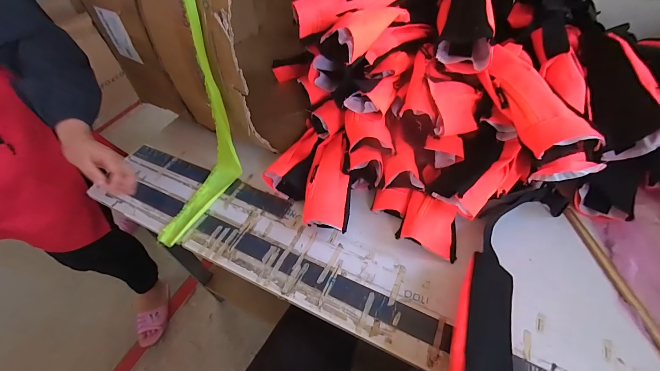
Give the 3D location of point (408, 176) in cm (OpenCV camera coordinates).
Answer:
(13.9, -1.6, 52.3)

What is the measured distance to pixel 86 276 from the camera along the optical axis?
1.32m

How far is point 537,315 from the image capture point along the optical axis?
1.463 ft

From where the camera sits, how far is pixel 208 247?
1.847ft

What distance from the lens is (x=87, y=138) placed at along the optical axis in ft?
1.75

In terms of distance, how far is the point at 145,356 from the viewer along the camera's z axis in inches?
44.09

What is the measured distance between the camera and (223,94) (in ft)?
1.74

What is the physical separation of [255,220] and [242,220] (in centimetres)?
2.6

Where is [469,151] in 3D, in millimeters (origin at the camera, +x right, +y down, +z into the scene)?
(257, -62, 544)

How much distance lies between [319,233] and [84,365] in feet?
4.74

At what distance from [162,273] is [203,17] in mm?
1175

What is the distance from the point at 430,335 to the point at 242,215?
397 mm

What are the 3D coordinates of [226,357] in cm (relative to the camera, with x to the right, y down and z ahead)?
(-37.0, 61.6, 106.3)

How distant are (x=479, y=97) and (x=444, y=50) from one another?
0.338ft

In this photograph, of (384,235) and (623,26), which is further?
(623,26)

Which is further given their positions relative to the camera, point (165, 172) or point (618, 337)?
point (165, 172)

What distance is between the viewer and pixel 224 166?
2.164 feet

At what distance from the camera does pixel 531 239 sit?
1.710 feet

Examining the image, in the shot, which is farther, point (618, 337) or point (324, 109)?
point (324, 109)

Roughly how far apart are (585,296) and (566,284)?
2.6cm

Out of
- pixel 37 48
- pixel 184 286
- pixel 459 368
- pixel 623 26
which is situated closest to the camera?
pixel 459 368

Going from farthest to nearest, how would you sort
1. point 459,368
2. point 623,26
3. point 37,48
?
point 623,26
point 37,48
point 459,368

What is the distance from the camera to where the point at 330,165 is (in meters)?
0.57
